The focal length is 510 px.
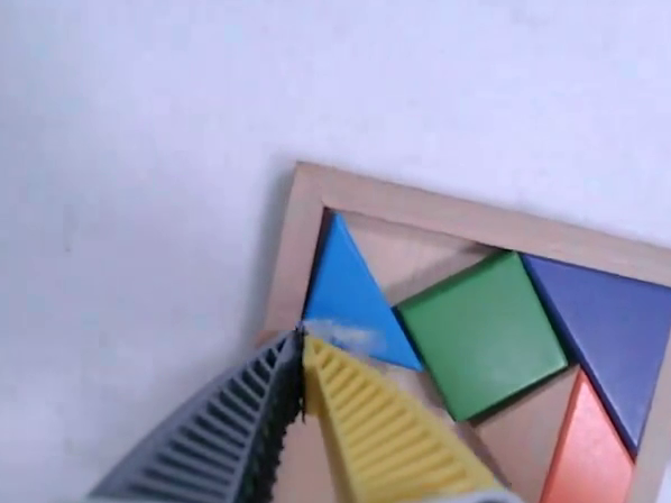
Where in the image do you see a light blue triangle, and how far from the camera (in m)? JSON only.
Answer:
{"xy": [349, 295], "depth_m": 0.131}

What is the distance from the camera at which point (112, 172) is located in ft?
0.437

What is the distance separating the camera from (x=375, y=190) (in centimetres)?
13.2

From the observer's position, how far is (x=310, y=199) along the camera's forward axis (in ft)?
0.428

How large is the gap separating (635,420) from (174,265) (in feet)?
0.436

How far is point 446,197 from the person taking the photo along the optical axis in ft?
0.438

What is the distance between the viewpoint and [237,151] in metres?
0.136

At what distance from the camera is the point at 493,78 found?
5.51 inches

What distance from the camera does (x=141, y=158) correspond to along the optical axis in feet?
0.438

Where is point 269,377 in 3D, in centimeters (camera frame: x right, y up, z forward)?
(-1.4, -2.7, 10.8)

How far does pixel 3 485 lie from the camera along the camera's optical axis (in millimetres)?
137

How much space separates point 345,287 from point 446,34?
0.073 metres

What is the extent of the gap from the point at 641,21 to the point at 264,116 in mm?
108

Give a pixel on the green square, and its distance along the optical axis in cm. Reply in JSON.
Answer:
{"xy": [485, 332], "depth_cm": 13.4}

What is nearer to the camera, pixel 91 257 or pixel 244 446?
pixel 244 446

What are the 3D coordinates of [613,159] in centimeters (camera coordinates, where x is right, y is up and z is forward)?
(7.8, 2.6, 14.5)

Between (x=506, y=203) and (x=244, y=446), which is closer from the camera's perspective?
(x=244, y=446)

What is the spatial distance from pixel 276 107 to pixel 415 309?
0.213 feet
